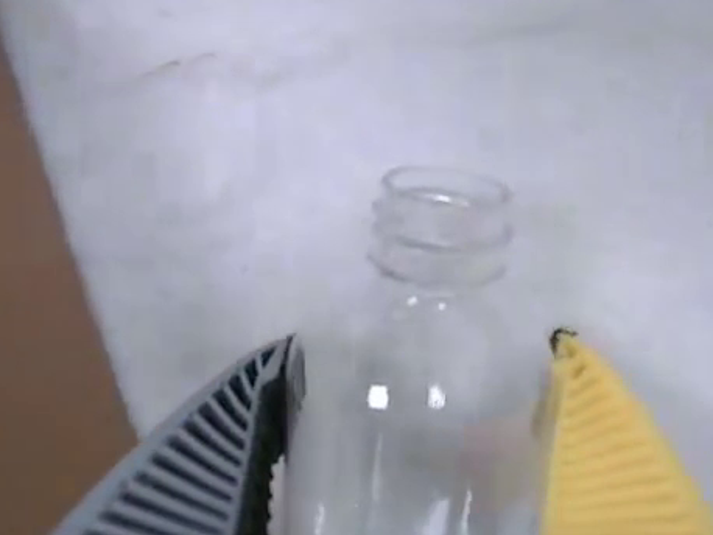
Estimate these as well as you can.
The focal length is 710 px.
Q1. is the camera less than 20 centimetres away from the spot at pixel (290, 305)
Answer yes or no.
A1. Yes

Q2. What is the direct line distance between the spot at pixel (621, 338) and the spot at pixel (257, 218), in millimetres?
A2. Roughly 66 millimetres.

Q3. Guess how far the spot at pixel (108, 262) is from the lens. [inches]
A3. The depth is 5 inches.

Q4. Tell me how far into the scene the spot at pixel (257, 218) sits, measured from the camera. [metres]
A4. 0.12 metres or so.

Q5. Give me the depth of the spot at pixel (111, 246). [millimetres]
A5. Around 132 millimetres.

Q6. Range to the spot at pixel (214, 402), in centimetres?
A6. I'd estimate 11 centimetres.

